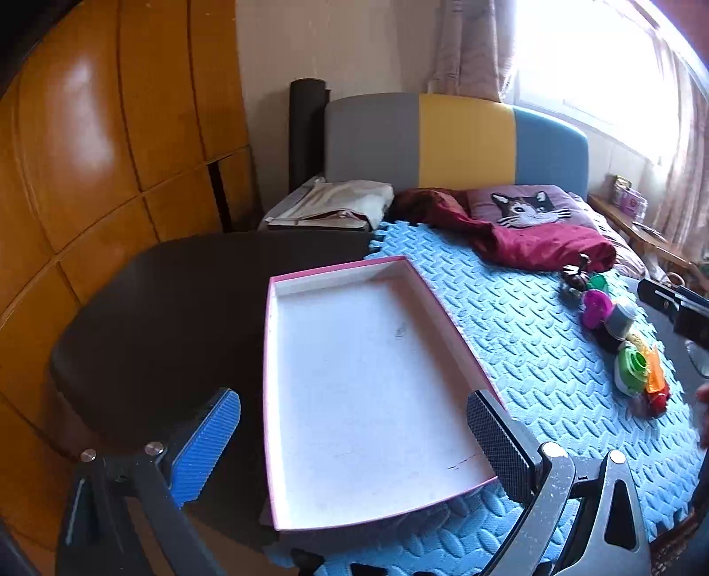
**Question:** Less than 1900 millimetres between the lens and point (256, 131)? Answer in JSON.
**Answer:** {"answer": true}

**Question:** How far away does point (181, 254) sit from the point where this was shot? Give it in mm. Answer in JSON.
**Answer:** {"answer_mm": 568}

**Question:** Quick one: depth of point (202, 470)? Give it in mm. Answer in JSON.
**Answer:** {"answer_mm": 70}

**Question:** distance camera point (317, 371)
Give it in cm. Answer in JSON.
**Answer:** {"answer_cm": 26.4}

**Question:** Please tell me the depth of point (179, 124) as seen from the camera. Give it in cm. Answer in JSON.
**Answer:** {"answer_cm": 70.0}

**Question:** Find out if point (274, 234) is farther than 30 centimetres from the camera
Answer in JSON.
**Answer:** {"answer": true}

